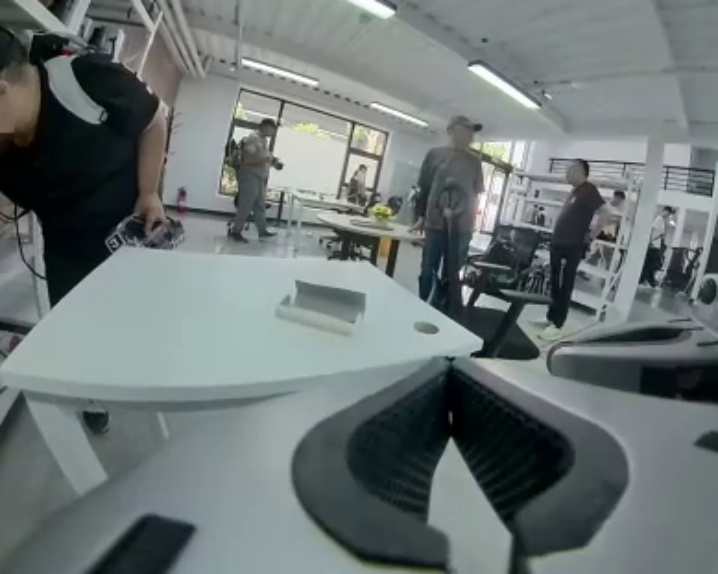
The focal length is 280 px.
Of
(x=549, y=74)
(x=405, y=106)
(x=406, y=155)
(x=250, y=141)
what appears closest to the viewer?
(x=549, y=74)

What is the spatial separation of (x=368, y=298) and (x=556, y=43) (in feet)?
9.98

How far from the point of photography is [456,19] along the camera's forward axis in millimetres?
1793

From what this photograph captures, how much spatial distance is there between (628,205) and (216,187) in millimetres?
6776

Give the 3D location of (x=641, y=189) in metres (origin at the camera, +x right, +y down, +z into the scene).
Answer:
(3.659, -1.148, 2.269)

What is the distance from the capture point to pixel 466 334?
0.59m

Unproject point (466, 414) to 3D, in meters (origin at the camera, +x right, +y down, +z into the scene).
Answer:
(0.037, 0.049, 0.098)

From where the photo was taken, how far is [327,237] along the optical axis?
15.462 ft

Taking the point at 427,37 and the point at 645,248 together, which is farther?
the point at 645,248

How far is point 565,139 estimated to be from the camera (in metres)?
3.25

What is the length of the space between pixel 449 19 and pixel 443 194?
7.375 ft

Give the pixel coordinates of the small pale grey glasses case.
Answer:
[322, 305]

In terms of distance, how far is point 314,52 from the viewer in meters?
3.26

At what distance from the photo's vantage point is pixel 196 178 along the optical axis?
16.470ft

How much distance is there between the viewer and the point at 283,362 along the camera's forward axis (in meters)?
0.44

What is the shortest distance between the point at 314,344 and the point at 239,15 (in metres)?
4.11

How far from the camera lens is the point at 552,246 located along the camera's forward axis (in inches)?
82.13

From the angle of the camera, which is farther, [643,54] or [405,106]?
[405,106]
